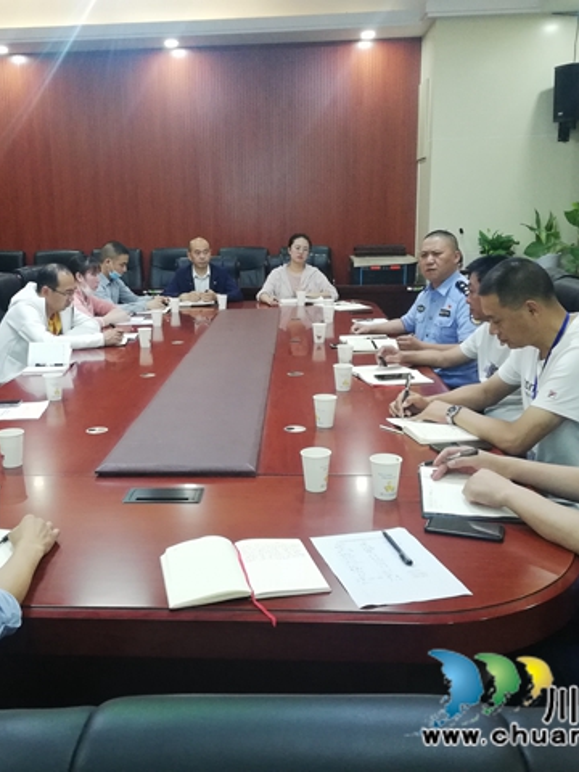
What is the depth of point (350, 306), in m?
5.503
